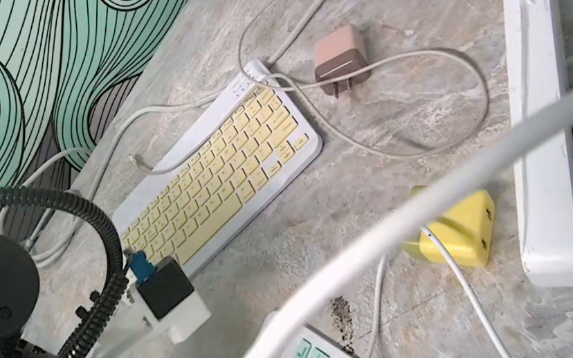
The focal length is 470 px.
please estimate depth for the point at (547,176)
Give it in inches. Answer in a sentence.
It's roughly 10.2in from the lens.
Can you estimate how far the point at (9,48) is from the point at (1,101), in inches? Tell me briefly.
About 2.8in apart.
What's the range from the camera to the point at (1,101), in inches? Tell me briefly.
Roughly 23.9in from the viewpoint.
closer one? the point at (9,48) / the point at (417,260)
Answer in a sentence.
The point at (417,260) is in front.
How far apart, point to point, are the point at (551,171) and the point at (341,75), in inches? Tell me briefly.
Around 7.6in.
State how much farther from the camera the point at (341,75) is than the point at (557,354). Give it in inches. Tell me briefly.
Looks like 5.8in.
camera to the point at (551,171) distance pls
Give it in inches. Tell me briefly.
10.2in or so.
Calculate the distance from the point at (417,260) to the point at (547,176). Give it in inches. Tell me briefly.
approx 3.6in
